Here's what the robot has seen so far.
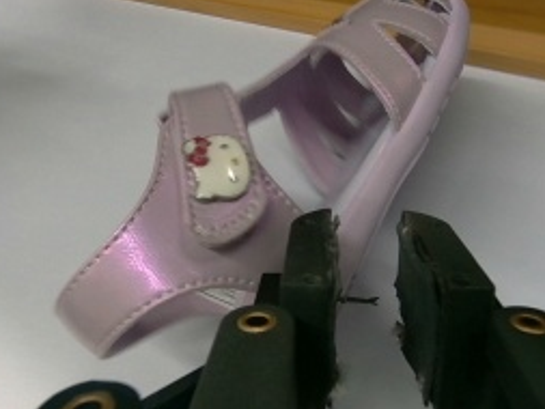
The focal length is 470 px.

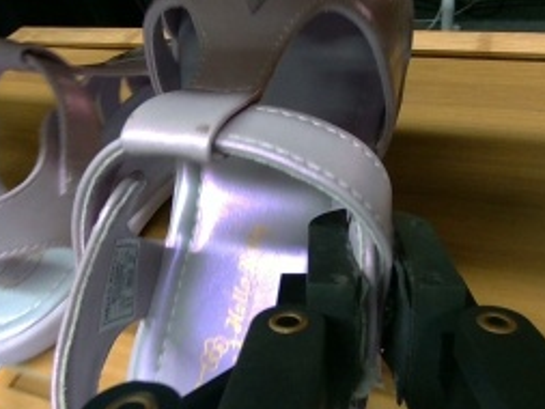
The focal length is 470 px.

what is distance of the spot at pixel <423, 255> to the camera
It's 8.5 centimetres away.
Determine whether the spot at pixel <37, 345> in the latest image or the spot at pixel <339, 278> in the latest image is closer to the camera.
The spot at pixel <339, 278> in the latest image, I think.
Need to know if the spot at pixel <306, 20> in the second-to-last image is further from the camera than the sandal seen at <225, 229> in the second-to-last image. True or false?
True.
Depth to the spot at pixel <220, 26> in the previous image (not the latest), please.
Somewhere near 29.4 centimetres.
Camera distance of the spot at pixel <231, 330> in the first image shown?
Looks like 6.9 centimetres.
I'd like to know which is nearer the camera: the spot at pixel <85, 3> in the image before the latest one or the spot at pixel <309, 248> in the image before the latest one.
That would be the spot at pixel <309, 248> in the image before the latest one.
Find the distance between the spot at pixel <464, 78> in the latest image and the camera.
Roughly 22.9 centimetres from the viewpoint.
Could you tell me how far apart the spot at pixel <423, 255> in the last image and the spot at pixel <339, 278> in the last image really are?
1.8 centimetres or so.
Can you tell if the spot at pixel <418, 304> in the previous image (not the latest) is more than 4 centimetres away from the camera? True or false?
True.
